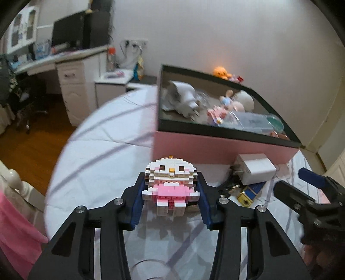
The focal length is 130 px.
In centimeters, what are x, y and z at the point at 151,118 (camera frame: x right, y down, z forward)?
(-2.9, -3.8, 21.2)

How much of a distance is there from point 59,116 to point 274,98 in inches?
107.25

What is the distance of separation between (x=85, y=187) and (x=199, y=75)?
0.326 m

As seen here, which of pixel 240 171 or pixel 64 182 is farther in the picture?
pixel 240 171

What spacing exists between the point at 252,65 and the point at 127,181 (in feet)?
5.239

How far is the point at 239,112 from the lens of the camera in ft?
0.504

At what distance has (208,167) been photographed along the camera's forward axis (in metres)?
0.162

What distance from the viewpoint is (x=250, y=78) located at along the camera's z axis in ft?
3.862

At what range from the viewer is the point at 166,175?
102 mm

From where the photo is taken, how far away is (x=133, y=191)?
86 mm

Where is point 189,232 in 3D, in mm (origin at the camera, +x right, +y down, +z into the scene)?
(19, 84, 101)

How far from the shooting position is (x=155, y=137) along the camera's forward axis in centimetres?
13.2

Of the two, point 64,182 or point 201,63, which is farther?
point 201,63

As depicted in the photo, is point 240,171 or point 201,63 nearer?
point 240,171

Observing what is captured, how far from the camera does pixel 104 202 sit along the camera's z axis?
10.5 cm

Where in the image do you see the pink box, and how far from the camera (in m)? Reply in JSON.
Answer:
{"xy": [215, 148], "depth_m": 0.147}

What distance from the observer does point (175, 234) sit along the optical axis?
9.8 cm

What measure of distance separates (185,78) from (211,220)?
311 millimetres
